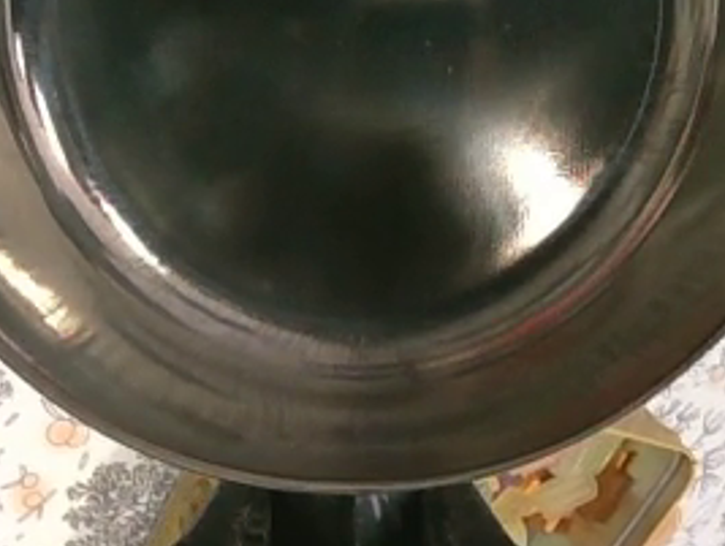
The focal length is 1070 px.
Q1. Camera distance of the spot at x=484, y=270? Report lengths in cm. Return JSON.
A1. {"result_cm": 12.7}

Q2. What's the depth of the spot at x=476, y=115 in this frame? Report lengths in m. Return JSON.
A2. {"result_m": 0.127}

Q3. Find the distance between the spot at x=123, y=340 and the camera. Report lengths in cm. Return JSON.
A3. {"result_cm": 11.6}

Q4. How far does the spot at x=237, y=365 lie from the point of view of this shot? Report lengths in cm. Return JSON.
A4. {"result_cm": 11.9}

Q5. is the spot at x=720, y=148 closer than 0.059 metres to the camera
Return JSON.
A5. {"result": false}

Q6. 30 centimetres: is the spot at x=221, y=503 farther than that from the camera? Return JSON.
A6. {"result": false}

